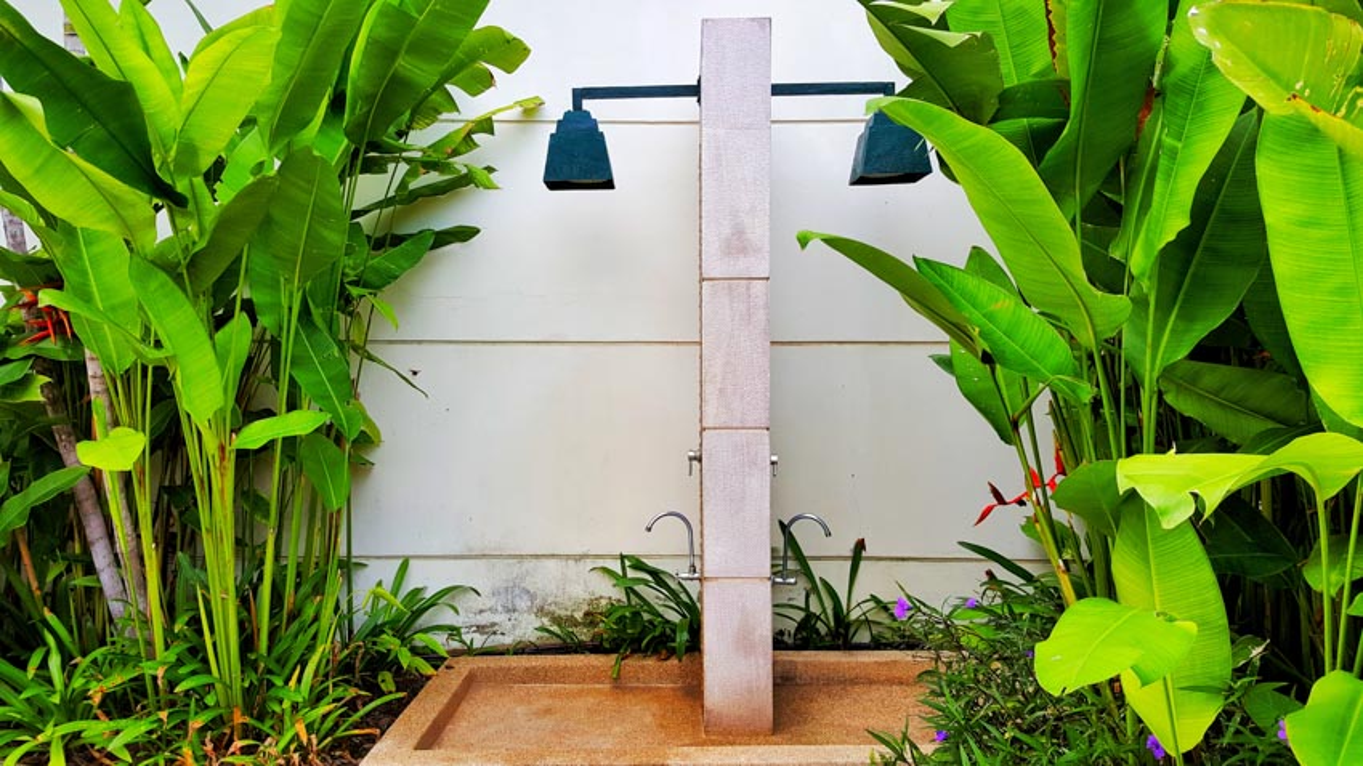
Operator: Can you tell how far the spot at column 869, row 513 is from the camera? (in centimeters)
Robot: 421.4
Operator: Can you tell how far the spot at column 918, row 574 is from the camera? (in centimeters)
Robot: 420.4
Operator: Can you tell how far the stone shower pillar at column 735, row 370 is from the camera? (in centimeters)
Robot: 330.0
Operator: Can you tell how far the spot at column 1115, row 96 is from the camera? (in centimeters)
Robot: 217.9
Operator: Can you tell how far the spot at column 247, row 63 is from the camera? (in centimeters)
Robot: 259.4
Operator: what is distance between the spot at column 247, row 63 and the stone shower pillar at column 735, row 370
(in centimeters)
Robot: 177.8
